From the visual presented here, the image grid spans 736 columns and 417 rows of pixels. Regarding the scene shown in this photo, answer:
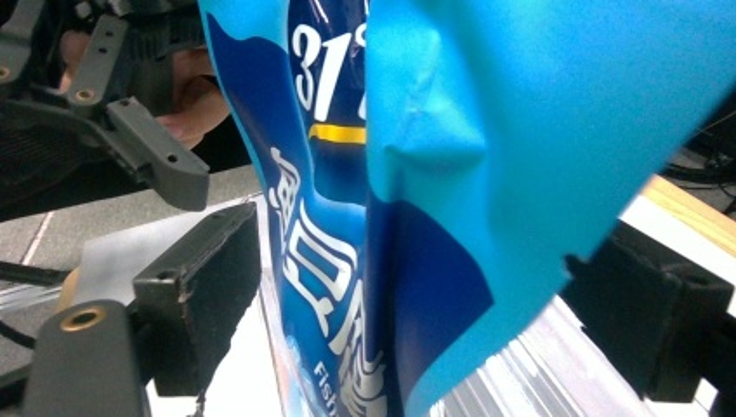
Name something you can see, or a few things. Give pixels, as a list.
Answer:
- pouch (348, 216)

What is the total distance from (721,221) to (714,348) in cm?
36.9

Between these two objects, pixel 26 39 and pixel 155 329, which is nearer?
pixel 155 329

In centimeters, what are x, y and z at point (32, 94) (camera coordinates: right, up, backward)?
(-12.6, 4.3, -14.1)

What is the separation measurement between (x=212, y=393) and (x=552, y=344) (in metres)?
0.228

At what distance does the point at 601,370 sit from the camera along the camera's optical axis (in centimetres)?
23.5

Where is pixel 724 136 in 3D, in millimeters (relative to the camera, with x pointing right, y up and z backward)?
(1041, 209, -1093)

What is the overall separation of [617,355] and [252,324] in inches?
10.13

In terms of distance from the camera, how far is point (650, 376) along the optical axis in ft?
0.215

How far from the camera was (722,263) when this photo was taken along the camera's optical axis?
286mm

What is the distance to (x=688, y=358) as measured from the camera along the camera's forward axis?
0.207ft

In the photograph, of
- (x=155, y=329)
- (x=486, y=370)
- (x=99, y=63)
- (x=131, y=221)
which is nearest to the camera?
(x=155, y=329)

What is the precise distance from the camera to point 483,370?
24.3 cm

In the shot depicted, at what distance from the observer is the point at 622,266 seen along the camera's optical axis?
0.226 ft

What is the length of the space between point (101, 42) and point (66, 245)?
150.3 centimetres

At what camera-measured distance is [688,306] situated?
60 mm

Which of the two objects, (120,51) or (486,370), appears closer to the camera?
(120,51)

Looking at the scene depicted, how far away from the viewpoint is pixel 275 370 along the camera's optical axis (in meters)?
0.255
